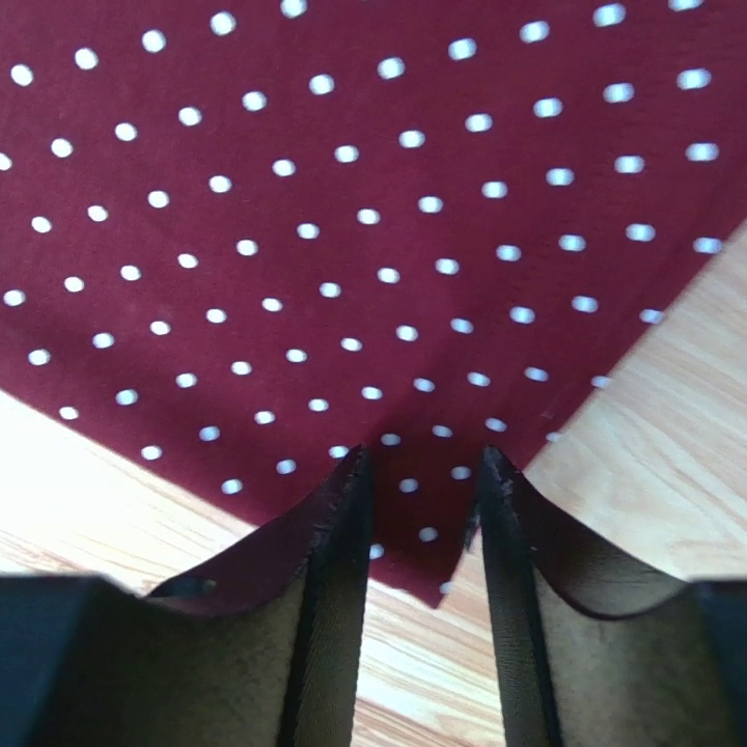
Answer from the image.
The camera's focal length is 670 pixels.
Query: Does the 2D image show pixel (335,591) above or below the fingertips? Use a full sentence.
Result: In the 2D image, pixel (335,591) is below the fingertips.
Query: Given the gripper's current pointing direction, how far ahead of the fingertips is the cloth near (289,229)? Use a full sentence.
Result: The fingertips would come level with the cloth near (289,229) after a forward move of 0.030 meters.
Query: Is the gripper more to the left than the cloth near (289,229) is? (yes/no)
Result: No
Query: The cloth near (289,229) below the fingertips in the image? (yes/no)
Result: No.
